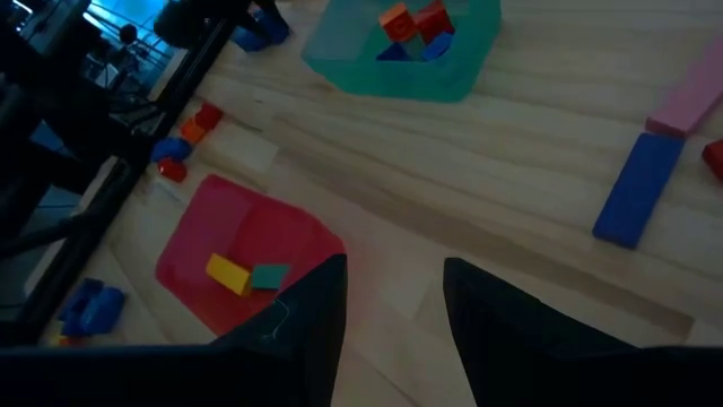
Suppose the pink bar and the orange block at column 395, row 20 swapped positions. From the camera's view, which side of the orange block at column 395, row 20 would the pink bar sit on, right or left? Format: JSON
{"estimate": "left"}
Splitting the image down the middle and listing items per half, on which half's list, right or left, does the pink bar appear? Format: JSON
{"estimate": "right"}
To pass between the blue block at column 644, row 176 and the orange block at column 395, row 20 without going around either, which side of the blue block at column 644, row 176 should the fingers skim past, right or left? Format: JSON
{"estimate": "left"}
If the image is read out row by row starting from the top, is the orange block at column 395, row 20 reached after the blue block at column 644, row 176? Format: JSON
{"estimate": "no"}
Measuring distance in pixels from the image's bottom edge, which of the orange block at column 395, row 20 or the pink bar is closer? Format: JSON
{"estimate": "the pink bar"}
